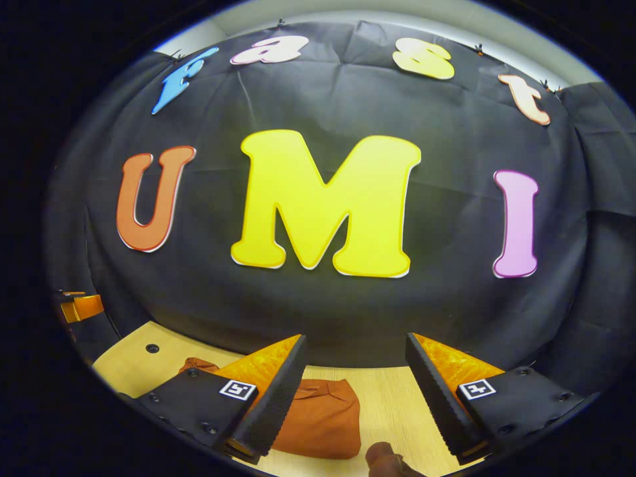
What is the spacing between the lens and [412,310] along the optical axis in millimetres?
307

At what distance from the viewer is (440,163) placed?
0.851ft

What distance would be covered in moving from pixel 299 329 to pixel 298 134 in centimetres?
35.7

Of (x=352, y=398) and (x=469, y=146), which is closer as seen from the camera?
(x=469, y=146)

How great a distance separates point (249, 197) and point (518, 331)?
0.641m

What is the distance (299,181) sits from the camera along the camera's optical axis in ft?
0.938

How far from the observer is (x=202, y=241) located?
32.5 cm

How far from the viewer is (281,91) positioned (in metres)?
0.271

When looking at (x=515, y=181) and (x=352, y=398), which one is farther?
(x=352, y=398)

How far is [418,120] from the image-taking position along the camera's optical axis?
0.833 feet

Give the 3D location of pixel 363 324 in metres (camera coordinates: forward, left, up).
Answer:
(0.326, -0.071, -0.165)

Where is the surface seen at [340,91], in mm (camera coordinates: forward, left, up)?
(262, -21, 263)

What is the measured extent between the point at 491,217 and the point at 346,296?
0.916ft

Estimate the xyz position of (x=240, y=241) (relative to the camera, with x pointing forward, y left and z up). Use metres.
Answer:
(0.315, 0.121, -0.005)

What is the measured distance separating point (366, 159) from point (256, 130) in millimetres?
178

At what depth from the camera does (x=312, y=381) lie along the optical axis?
35.9 centimetres

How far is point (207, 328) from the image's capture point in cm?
39.4

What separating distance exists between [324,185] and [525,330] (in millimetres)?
576

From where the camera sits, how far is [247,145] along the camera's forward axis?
288 millimetres

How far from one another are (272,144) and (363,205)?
0.550ft
